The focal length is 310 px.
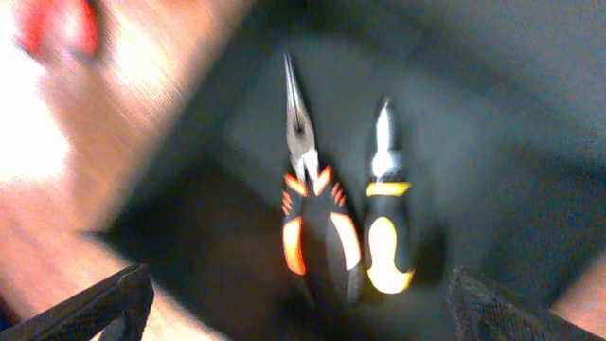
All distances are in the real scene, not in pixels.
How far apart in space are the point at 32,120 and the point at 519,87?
389mm

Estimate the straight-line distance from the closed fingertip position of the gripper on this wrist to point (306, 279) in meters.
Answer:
0.142

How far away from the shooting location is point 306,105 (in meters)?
0.228

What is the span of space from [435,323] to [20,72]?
40.2 cm

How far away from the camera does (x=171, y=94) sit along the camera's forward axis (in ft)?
0.816

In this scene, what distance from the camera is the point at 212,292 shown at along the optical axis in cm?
18.5

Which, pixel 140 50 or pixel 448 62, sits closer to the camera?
pixel 448 62

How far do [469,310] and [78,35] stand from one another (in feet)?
1.092

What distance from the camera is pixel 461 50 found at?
8.15 inches

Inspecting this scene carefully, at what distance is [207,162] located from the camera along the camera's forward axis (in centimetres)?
23.9

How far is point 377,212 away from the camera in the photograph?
0.200 m

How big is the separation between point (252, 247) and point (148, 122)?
134mm

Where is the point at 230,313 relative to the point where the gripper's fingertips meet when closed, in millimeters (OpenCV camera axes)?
(-41, 49, 84)

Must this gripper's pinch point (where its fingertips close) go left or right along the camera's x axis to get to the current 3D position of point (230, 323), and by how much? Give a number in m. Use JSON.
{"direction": "left", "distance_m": 0.039}

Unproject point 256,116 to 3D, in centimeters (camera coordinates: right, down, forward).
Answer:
(-3.4, -4.1, 23.6)

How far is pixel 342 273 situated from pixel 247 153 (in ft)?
0.370

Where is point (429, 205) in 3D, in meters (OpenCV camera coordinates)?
(0.092, 0.025, 0.218)

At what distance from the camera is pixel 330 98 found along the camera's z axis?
226 mm

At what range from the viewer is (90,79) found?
0.260 m

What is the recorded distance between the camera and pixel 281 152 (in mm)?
233

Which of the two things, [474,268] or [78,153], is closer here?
[474,268]

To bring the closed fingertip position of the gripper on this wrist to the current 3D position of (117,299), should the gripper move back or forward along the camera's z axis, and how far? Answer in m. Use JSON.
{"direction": "back", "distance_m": 0.017}

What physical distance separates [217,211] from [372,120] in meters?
0.137

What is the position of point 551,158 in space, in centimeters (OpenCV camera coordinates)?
(17.1, -0.7, 20.7)
